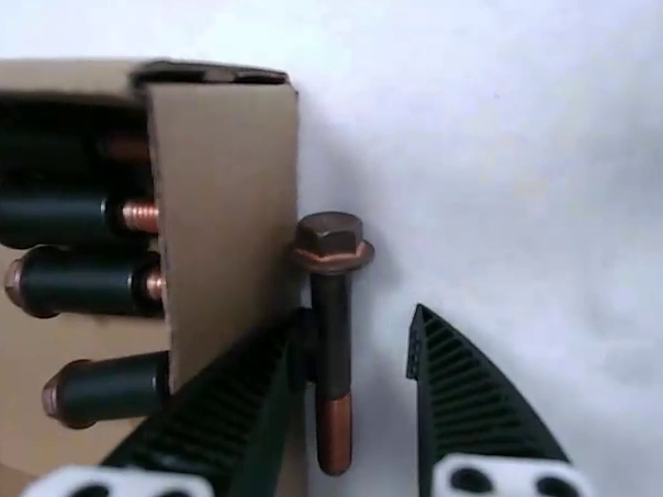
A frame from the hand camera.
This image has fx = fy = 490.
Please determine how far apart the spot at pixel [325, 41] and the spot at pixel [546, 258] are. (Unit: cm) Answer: Close to 7.1 cm.
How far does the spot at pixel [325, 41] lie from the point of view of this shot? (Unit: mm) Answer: 114 mm or so.
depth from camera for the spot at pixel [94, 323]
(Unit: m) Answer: It's 0.156 m away.
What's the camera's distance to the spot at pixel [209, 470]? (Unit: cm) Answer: 8.1 cm.
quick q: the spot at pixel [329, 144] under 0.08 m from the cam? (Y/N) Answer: N.
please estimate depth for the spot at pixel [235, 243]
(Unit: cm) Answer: Around 10.1 cm.
